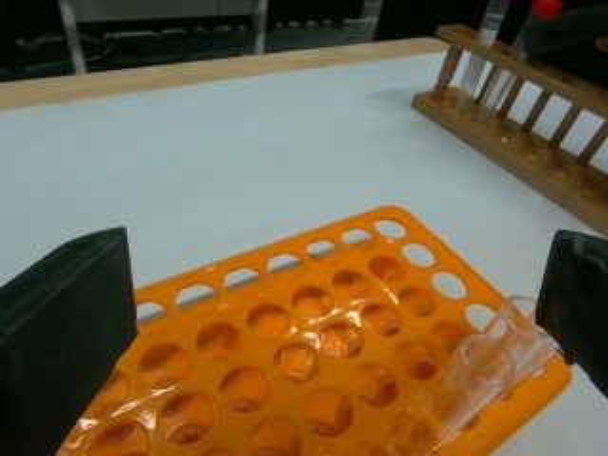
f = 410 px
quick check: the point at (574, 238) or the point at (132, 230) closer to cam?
point at (574, 238)
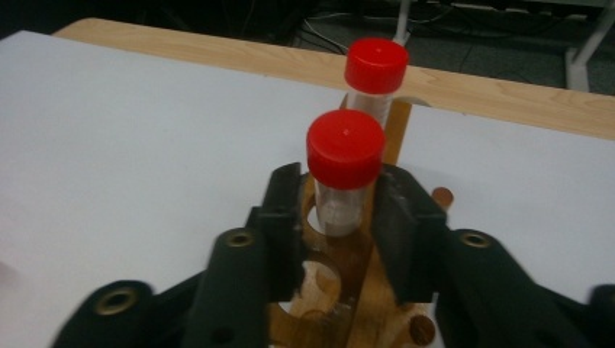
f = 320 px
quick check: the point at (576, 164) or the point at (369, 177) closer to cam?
point at (369, 177)
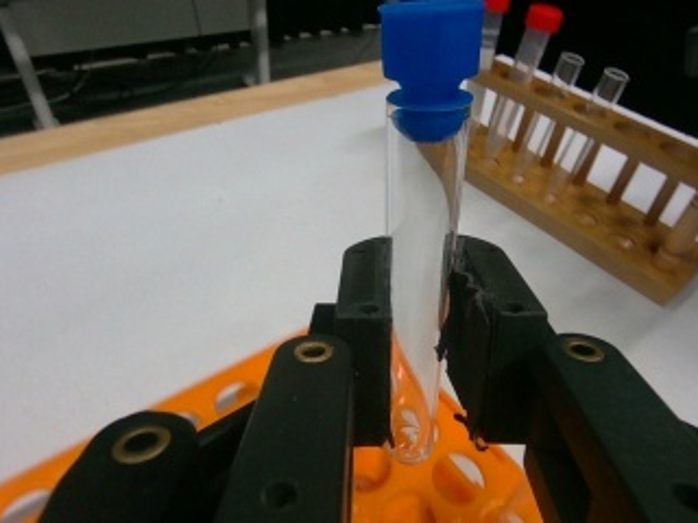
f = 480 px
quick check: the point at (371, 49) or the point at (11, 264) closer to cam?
point at (11, 264)
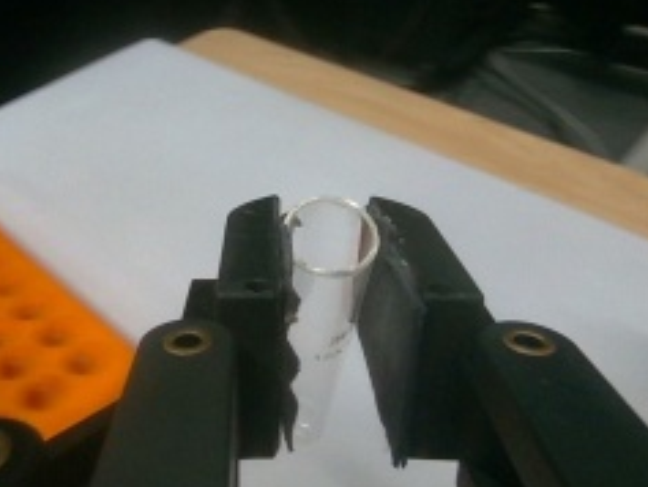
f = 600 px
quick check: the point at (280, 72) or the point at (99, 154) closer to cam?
point at (99, 154)
